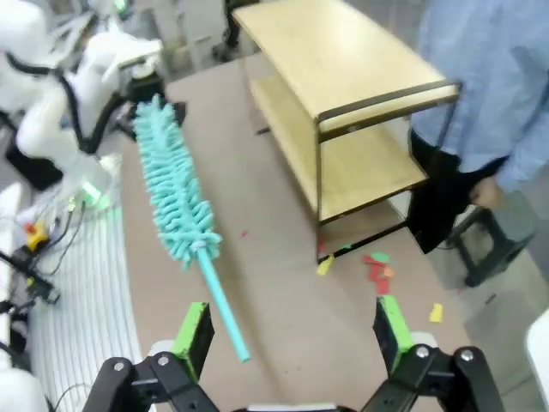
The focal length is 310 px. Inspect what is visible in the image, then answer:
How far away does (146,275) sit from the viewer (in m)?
0.63

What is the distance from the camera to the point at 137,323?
57.2 centimetres

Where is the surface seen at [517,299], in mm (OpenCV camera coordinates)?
(1283, 454, 1217)

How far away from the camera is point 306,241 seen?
24.58 inches

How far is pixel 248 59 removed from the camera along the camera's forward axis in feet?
3.31

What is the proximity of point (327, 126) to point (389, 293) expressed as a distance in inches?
14.73

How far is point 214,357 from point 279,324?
0.14m

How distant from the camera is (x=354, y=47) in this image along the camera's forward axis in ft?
1.28

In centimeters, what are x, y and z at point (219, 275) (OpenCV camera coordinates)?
(-11.0, 12.6, 60.9)

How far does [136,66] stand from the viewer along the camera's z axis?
0.49m

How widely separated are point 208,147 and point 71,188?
512 millimetres

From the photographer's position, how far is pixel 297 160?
52.6 centimetres

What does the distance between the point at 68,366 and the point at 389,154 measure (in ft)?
3.13

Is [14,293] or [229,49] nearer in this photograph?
[14,293]

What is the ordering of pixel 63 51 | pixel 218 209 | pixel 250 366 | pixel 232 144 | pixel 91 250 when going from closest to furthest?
pixel 250 366, pixel 218 209, pixel 232 144, pixel 91 250, pixel 63 51

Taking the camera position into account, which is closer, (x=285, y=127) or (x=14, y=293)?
(x=285, y=127)

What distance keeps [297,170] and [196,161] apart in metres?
0.36

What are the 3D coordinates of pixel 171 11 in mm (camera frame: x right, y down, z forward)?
(-881, -1736, 2161)

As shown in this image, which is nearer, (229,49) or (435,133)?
(435,133)

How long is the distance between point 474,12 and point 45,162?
2.68m

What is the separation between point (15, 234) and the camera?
83.0 centimetres

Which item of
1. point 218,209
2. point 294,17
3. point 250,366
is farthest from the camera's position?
point 218,209

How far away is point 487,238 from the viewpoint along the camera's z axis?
1325mm
